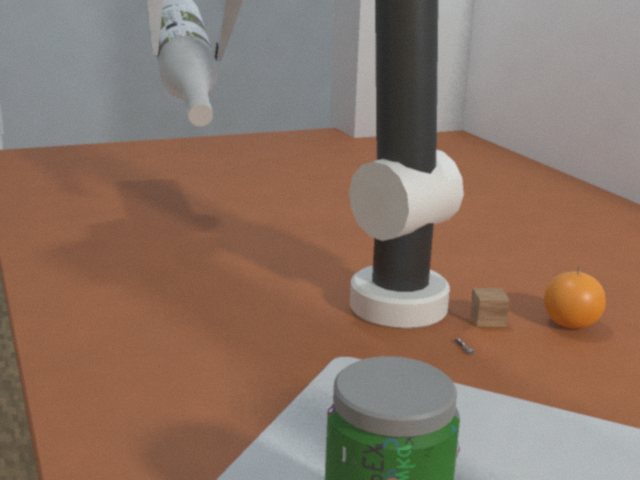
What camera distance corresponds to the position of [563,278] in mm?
925

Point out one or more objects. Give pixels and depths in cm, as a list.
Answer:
- block (489, 307): 92.6 cm
- bottle (187, 59): 109.7 cm

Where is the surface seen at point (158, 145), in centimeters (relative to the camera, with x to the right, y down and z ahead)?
(-30.8, -18.0, 162.8)

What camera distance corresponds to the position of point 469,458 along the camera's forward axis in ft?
2.30

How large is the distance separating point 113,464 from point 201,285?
359 mm

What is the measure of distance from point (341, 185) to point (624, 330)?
23.51 inches

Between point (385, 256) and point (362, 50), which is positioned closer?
point (385, 256)

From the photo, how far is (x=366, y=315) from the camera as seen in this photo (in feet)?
3.06

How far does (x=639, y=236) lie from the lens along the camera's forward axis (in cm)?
122.8

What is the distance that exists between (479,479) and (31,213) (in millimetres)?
817

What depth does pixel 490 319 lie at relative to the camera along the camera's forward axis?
93.1cm

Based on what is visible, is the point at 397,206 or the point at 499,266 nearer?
the point at 397,206

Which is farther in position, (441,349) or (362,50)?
(362,50)

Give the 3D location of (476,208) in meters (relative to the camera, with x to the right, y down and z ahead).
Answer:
(0.243, -0.049, 1.326)

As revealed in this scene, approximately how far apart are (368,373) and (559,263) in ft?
2.09

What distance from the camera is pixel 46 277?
1024mm

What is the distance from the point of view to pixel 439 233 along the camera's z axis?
1214 mm

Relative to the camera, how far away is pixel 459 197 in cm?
92.3
